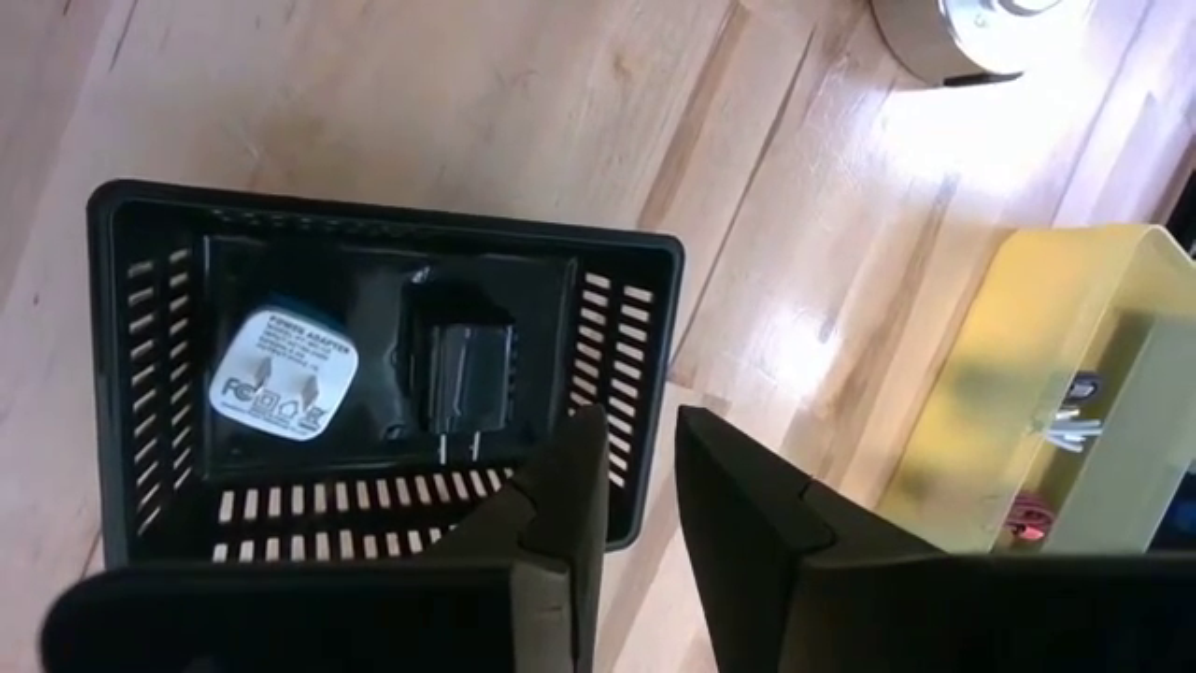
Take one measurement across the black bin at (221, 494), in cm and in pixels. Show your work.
Physical size ≈ 15.4 cm
Edge pixels: (96, 375), (666, 358)
Size in pixels = √((666 - 96)² + (375 - 358)²) = 570 px
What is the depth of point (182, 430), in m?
0.18
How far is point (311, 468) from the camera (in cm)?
21.7
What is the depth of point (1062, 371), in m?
0.31
